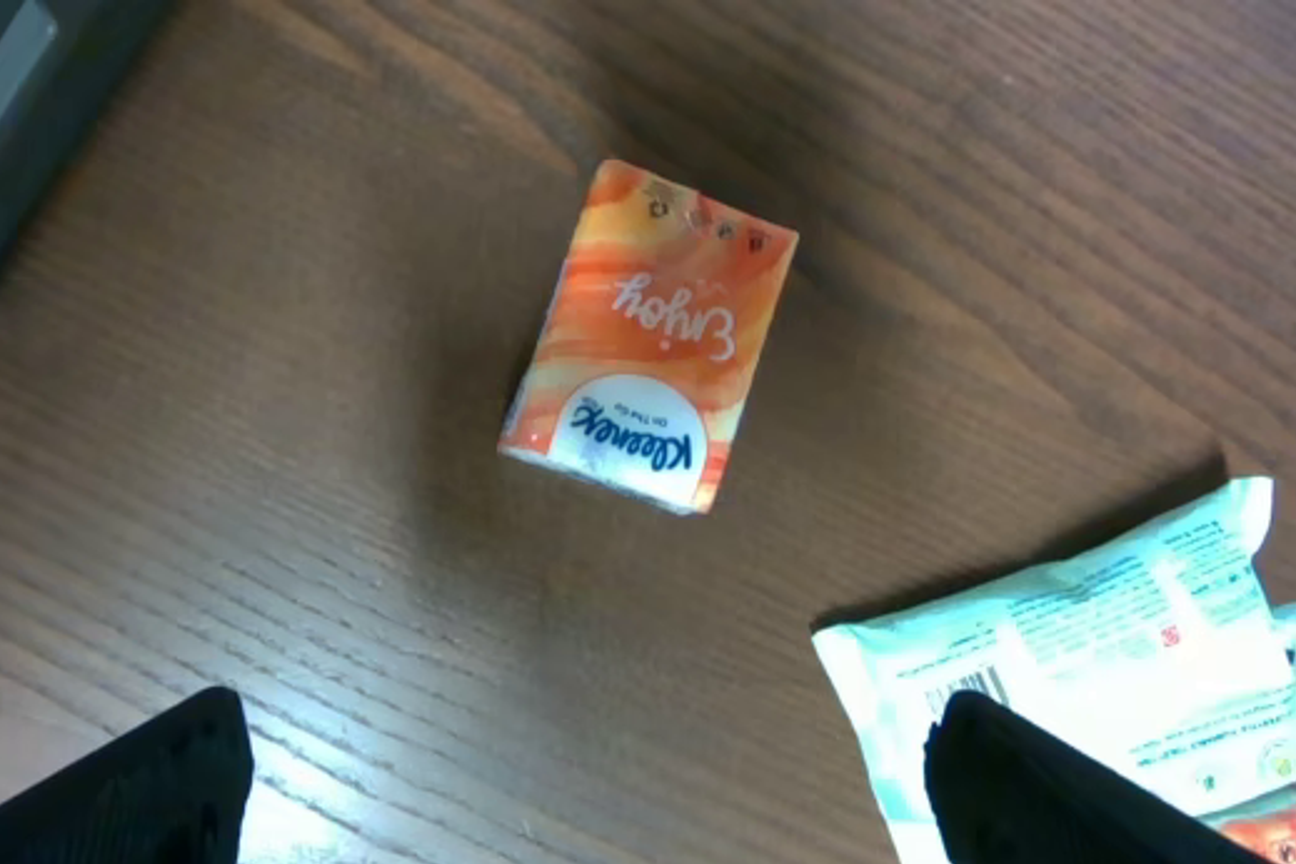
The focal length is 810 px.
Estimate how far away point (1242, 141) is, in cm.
25.2
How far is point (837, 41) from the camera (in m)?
0.235
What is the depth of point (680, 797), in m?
0.215
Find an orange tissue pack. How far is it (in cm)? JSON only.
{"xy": [635, 385], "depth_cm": 19.1}
